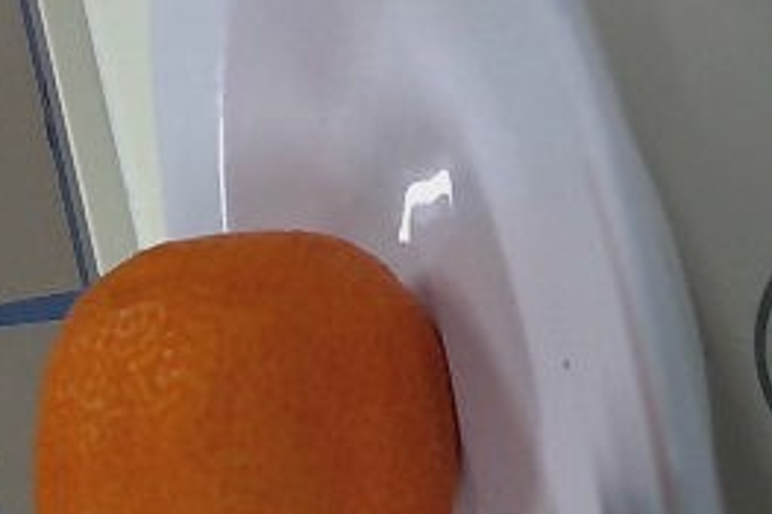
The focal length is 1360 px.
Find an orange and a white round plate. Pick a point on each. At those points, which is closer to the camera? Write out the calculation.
Orange: pixel (245, 442), depth: about 19.6 cm
White round plate: pixel (383, 74), depth: about 23.5 cm
Depths: 19.6 < 23.5
Answer: orange
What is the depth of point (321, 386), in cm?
20.5
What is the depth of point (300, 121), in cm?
25.4
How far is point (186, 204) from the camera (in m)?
0.281
